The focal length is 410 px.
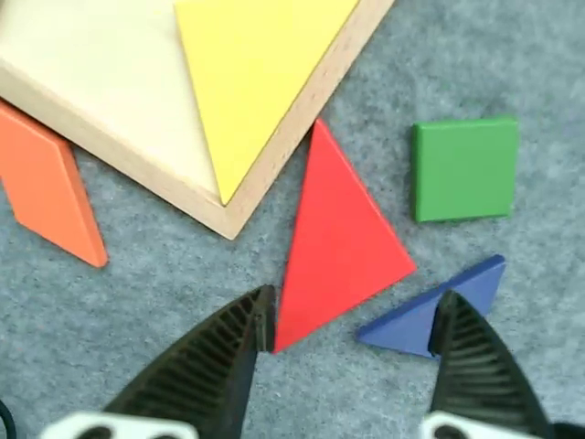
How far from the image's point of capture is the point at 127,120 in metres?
0.149

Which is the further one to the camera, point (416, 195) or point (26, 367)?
point (26, 367)

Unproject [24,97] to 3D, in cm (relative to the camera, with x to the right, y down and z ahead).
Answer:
(-9.6, -4.2, 14.2)

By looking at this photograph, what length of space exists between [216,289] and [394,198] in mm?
80

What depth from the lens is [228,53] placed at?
0.448 feet

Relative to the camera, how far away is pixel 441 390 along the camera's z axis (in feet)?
0.272

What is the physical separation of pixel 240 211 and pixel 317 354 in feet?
0.235

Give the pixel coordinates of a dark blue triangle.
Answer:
[430,307]

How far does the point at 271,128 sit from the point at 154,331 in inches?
3.92

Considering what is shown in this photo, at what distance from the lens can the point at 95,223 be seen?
160 millimetres

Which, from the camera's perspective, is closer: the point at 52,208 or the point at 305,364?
the point at 52,208

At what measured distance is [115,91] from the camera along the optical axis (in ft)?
0.481

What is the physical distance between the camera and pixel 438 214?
0.148 m

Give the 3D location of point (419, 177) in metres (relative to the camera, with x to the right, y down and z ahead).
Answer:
(0.041, -0.015, 0.146)

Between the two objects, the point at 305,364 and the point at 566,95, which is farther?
the point at 305,364

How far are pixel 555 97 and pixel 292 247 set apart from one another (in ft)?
0.354

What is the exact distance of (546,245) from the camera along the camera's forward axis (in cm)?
16.1

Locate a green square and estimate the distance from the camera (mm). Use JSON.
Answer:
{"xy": [464, 169], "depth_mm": 144}

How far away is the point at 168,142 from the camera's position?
151 millimetres
